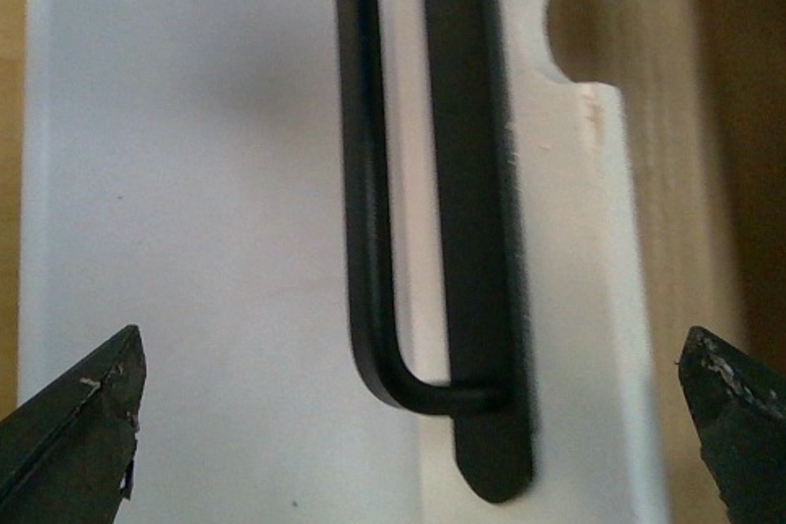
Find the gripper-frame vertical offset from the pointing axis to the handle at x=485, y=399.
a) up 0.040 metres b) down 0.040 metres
b
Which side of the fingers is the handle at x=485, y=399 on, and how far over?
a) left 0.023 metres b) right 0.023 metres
b
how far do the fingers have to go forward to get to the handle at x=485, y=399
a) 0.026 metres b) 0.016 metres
a
